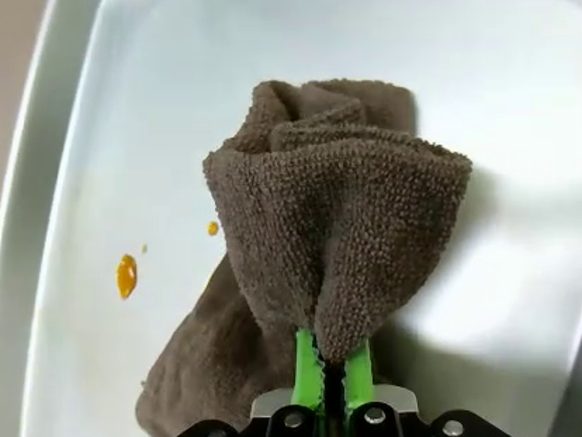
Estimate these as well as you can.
Q: Out of point (137, 114) and point (331, 248), which one is the farther away? Reply in plain English.
A: Of the pair point (137, 114) and point (331, 248), the one farther out is point (137, 114).
Q: Can you tell if the cloth located at (329, 205) is more than 5 cm away from the camera?
A: Yes.
Q: Given point (69, 215) and point (406, 290), return the one farther from the camera. Reply in plain English.
A: From the camera's viewpoint, the farther of point (69, 215) and point (406, 290) is point (69, 215).
